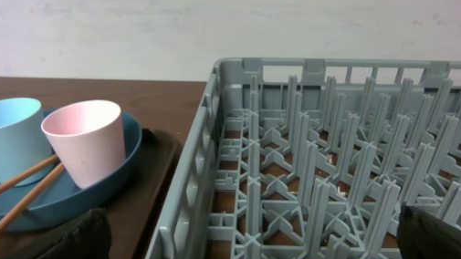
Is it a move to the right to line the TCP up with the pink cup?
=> No
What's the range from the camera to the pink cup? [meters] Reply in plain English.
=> Looks like 0.298 m.
